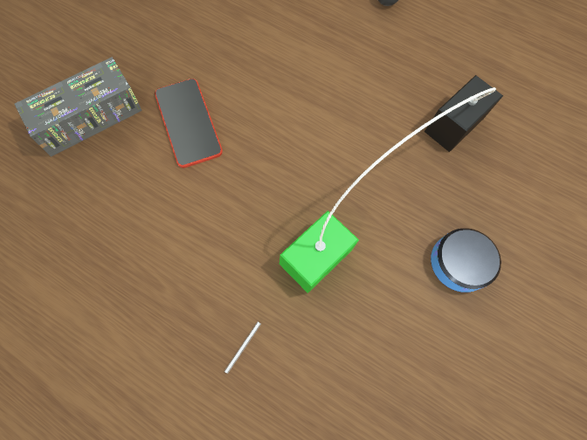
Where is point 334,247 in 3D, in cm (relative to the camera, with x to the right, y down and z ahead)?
(5.4, 3.6, 57.1)

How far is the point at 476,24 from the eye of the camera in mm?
778

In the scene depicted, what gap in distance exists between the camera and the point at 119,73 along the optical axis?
0.636 meters

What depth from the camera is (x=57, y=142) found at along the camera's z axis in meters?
0.636

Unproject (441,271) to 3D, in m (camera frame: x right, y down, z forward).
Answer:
(0.199, 0.069, 0.600)

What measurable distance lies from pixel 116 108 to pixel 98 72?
0.192 feet

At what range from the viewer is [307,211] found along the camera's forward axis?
2.123ft

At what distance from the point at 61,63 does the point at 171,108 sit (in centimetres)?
22.0

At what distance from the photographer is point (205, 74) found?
2.355ft

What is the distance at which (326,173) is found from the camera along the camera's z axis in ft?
2.196

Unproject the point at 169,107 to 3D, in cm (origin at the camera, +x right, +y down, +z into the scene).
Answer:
(-20.0, -18.1, 68.4)

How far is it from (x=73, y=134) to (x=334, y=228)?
0.421 m

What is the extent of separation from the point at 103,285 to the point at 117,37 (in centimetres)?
43.8

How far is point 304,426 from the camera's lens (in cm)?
55.2

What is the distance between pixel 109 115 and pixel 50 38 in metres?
0.220

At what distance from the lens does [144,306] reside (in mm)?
588

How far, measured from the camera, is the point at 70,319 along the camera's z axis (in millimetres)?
576

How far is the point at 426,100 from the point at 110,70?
50.2 centimetres
